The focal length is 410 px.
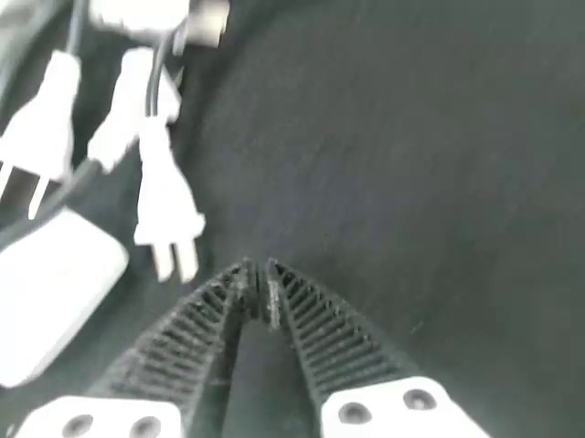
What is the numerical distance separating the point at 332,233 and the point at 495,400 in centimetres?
9.4

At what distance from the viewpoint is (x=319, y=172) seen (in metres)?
0.174

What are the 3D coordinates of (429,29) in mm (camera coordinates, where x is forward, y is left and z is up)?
(202, -69, 89)

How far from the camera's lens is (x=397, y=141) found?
18.5 cm

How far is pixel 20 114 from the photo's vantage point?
0.464ft

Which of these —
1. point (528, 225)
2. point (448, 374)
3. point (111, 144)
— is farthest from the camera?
point (528, 225)

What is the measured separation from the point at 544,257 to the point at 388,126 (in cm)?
9.2

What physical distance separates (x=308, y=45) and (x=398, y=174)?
0.071 metres

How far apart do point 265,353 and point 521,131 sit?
15.8 cm

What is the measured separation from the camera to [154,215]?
142 millimetres

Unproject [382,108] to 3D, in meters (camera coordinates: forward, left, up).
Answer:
(0.187, -0.043, 0.047)

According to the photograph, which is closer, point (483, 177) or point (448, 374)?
point (448, 374)

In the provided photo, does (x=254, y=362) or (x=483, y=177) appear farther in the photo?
(x=483, y=177)

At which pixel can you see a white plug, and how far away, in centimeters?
(167, 210), 14.3 centimeters

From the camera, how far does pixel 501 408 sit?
167 mm

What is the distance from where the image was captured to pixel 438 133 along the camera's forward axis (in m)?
0.191

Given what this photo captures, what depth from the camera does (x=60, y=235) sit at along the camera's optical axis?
131 mm

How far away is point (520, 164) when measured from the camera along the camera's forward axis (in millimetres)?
196
